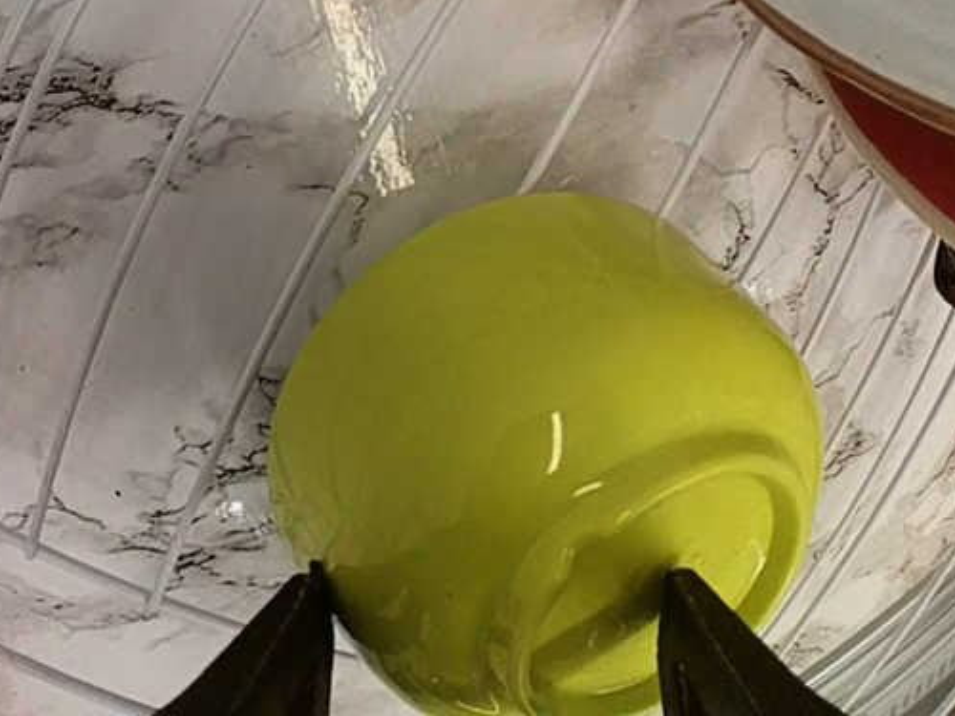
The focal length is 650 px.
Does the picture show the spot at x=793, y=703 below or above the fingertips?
Below.
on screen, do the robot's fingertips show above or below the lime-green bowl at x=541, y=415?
Below.
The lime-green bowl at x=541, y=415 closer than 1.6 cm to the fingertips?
No.
